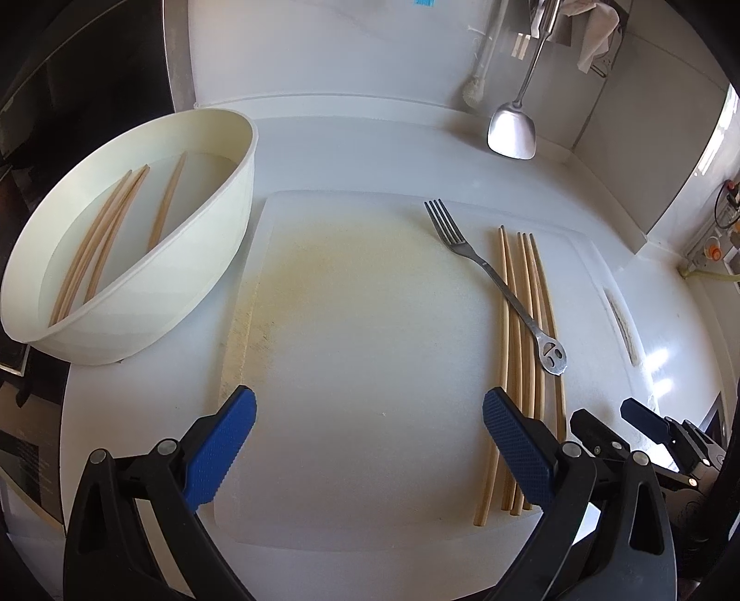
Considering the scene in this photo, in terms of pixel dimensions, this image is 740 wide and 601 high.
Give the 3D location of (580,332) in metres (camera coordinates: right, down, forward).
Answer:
(0.184, 0.020, 0.199)

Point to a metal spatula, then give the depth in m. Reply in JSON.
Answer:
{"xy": [514, 125], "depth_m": 0.335}

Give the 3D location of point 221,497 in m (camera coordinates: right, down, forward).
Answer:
(-0.081, 0.102, 0.113)

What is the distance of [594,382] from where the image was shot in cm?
17.5

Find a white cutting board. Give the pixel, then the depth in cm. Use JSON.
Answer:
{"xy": [370, 347], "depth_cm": 17.0}

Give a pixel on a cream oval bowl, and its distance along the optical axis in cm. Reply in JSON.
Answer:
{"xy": [194, 278], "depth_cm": 14.9}

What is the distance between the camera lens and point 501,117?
329 millimetres

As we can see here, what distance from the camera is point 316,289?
187 millimetres

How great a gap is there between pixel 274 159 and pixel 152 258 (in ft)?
0.773

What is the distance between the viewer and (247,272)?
18.7 cm

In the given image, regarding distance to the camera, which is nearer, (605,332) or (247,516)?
(247,516)

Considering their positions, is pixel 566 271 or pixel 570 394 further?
pixel 566 271

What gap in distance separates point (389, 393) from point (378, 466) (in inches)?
1.67

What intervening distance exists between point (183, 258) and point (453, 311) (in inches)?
6.84

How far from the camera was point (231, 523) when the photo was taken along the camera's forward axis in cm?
10.6

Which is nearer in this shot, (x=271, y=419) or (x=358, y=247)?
(x=271, y=419)

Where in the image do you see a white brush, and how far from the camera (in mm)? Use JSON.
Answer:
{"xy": [474, 90], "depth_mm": 341}

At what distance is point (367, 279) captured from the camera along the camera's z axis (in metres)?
0.196

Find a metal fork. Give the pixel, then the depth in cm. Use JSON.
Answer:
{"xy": [490, 273], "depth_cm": 20.7}

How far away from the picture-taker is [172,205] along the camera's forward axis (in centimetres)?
20.1

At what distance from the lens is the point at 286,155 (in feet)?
0.963

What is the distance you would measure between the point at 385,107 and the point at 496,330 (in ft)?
1.301
